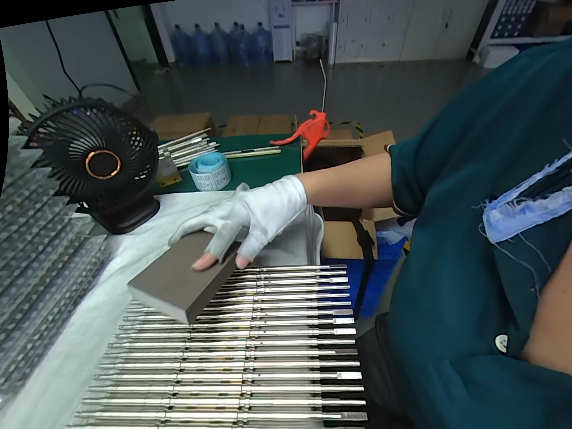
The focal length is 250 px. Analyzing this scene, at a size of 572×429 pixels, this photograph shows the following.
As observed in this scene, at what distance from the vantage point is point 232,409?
0.736ft

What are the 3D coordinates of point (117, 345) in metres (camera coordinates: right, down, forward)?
(-0.185, 0.144, 0.276)

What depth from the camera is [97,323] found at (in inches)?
11.79

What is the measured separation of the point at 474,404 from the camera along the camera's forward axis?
16.6 centimetres

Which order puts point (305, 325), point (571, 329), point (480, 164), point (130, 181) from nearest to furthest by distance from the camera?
point (571, 329), point (480, 164), point (305, 325), point (130, 181)

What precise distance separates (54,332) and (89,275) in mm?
71

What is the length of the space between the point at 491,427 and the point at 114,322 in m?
0.36

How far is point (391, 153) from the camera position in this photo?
0.35m

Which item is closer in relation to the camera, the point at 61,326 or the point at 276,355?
the point at 276,355

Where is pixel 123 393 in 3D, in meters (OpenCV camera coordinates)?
(-0.156, 0.172, 0.242)

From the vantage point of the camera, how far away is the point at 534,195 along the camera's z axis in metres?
0.15

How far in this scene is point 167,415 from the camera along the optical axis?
0.23m

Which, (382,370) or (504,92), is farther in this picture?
(382,370)

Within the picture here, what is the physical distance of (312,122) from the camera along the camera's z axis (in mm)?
509

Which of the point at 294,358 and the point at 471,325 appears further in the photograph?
the point at 294,358

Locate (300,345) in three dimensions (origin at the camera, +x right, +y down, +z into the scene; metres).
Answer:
(0.015, 0.135, 0.258)

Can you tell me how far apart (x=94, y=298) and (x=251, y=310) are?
20.4 cm

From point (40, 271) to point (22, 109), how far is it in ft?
1.06

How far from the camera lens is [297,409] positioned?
221 mm

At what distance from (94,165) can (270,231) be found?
25.4 cm

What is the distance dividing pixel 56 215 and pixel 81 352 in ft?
0.51

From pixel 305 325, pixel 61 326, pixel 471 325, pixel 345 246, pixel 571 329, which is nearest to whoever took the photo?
pixel 571 329

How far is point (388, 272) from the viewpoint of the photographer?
0.74m
